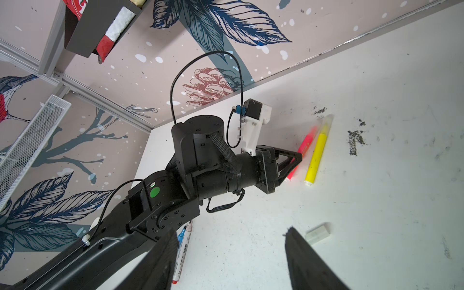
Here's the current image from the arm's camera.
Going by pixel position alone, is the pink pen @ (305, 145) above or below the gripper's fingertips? Above
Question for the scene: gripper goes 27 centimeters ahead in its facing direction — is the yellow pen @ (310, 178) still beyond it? No
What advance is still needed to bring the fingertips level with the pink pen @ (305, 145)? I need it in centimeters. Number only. 23.5
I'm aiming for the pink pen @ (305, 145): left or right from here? right
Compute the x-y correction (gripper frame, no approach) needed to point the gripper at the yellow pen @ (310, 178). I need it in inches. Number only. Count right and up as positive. (5.7, -4.0)
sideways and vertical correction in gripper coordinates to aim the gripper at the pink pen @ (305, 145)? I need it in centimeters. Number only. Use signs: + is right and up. (15.0, -6.5)
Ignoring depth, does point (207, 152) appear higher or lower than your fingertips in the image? Higher
